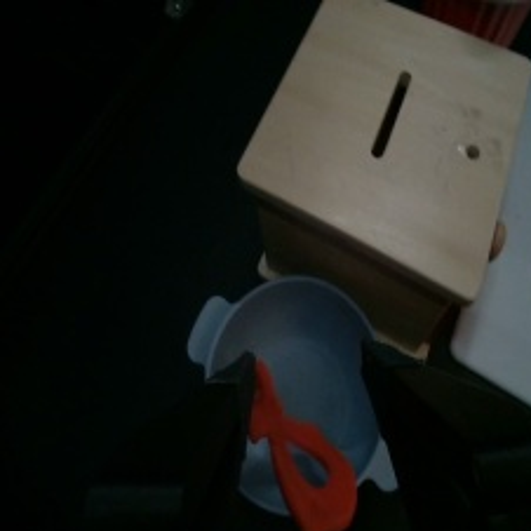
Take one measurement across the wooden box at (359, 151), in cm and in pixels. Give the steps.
True size ≈ 13.7 cm
Edges: (268, 106), (495, 219)
Size in pixels = √((495 − 268)² + (219 − 106)²) = 254 px
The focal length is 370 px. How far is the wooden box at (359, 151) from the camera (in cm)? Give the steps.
Depth = focal length × true size / size in pixels = 370 × 13.7 / 254 = 20.0 cm
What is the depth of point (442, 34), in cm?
22.6
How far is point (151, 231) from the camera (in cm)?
35.7
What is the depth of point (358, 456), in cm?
25.4
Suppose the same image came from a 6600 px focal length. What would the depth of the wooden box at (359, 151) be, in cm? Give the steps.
Depth = focal length × true size / size in pixels = 6600 × 13.7 / 254 = 356.0 cm
